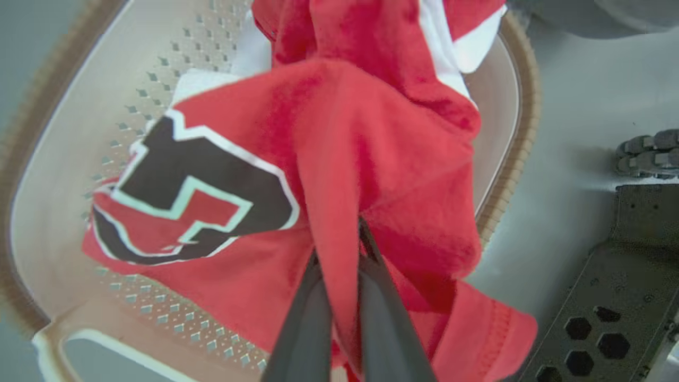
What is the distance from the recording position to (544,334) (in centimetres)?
24.6

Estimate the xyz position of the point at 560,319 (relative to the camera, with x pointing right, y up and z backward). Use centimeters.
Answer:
(20.0, -10.7, -22.5)

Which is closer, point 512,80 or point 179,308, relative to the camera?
point 512,80

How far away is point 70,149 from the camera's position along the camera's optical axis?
14.1 centimetres

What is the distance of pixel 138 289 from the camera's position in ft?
0.580

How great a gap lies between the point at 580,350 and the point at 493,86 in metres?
0.223

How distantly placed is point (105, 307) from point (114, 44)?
6.05 inches

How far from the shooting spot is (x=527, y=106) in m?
0.154

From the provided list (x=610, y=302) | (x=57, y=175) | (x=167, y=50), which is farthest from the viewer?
(x=610, y=302)

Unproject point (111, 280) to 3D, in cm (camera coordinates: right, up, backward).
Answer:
(-15.3, -5.3, -16.6)

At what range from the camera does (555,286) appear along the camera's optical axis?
252mm

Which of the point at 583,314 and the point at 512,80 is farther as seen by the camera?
the point at 583,314

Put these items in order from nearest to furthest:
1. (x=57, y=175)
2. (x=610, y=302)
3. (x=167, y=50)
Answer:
(x=57, y=175), (x=167, y=50), (x=610, y=302)

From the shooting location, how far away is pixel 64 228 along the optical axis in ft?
0.490

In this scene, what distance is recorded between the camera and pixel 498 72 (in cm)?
16.5

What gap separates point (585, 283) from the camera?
0.729 feet

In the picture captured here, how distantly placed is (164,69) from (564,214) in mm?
374

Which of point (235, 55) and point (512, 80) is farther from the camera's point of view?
point (235, 55)

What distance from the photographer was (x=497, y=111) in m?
0.174

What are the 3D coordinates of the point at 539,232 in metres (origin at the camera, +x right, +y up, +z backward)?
(0.200, -0.031, -0.255)

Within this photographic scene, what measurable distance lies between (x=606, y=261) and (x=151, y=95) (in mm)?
387

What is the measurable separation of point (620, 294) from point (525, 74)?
191mm

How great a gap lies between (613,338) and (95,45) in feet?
1.279
